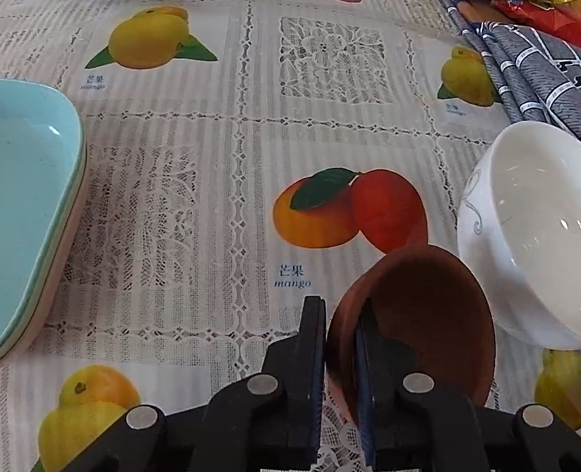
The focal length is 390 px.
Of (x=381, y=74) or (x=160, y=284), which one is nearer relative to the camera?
(x=160, y=284)

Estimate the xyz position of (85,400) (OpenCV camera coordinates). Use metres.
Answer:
(-0.090, 0.071, 0.140)

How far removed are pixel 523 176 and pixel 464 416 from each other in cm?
16.8

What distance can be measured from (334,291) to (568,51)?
0.308 m

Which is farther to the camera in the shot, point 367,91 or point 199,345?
point 367,91

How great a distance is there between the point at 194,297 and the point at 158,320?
19mm

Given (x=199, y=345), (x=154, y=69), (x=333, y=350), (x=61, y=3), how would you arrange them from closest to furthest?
1. (x=333, y=350)
2. (x=199, y=345)
3. (x=154, y=69)
4. (x=61, y=3)

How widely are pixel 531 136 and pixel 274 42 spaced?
7.05 inches

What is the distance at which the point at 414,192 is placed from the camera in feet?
0.697

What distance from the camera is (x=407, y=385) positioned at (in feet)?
0.251

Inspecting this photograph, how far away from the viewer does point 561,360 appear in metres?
0.180

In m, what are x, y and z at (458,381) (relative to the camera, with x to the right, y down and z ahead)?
(0.061, 0.055, 0.128)

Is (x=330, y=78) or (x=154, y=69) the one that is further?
(x=330, y=78)

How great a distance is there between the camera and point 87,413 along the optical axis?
0.453ft

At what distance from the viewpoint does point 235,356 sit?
0.528 feet

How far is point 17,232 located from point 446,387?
0.188 m

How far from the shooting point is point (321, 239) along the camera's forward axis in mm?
191

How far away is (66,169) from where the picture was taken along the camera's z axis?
0.166 meters

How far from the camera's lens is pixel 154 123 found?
0.672ft

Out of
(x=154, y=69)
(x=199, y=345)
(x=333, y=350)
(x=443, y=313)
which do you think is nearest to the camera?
(x=333, y=350)

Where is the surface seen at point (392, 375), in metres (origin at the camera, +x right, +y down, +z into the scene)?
(0.022, 0.032, 0.082)

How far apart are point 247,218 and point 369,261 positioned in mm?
64

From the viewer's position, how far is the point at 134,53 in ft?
0.729
